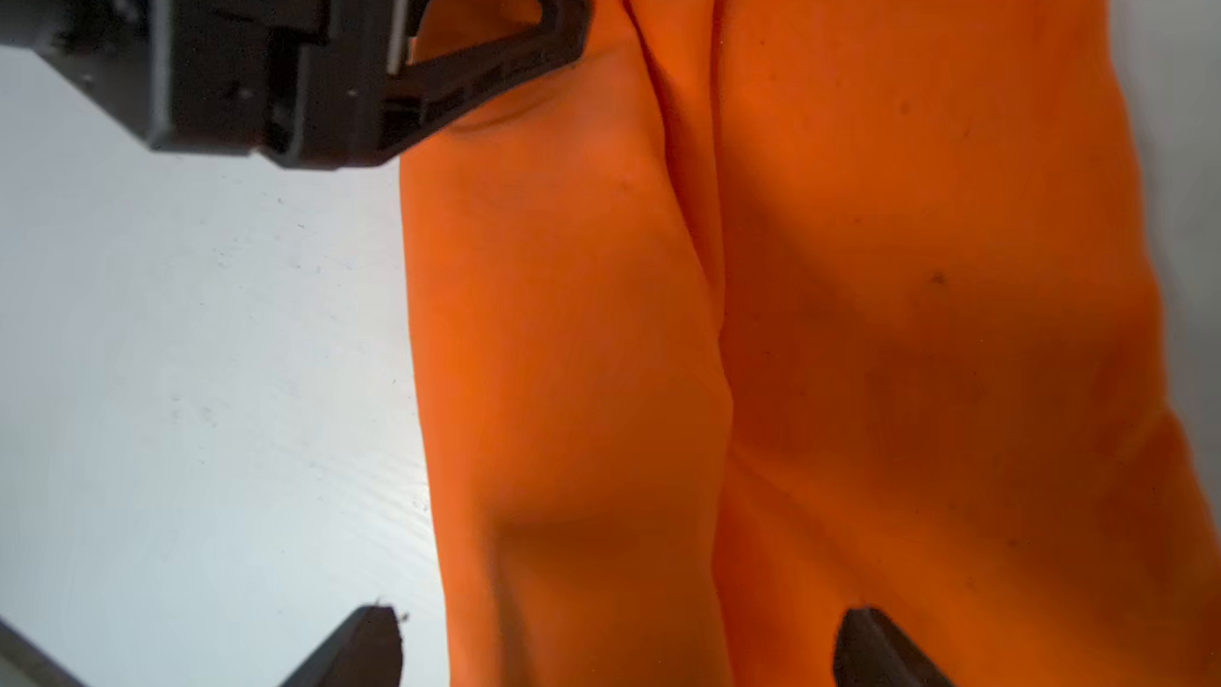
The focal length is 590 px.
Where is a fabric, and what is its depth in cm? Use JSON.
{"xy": [783, 302], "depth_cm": 17.3}
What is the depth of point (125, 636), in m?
0.212
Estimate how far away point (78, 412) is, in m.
0.220
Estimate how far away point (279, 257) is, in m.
0.206
